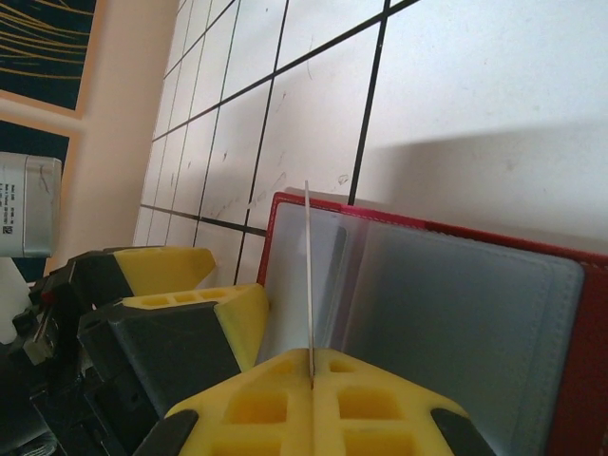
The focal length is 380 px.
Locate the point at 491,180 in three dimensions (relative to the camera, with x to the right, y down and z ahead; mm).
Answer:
(53, -15, 105)

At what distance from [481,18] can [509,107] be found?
34 mm

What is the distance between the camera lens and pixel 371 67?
15.7 cm

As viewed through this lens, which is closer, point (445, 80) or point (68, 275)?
point (445, 80)

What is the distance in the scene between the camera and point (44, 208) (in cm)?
15.2

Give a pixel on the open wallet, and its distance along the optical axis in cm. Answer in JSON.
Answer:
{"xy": [456, 313], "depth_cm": 10.2}

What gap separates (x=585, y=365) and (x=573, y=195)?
0.124 ft

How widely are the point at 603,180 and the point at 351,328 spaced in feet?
0.284

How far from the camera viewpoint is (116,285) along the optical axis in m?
0.237

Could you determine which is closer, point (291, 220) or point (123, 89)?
point (291, 220)

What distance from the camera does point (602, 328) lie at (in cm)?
7.6

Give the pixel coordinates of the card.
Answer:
[310, 275]

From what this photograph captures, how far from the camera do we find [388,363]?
120 millimetres

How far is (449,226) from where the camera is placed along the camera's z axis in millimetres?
112

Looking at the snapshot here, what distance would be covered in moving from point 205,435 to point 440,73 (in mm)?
125

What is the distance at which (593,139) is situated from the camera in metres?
0.085

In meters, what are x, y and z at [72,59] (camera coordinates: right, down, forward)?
(-0.358, -0.267, 0.575)

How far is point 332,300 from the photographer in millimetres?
149

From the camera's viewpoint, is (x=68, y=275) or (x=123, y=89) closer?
(x=68, y=275)
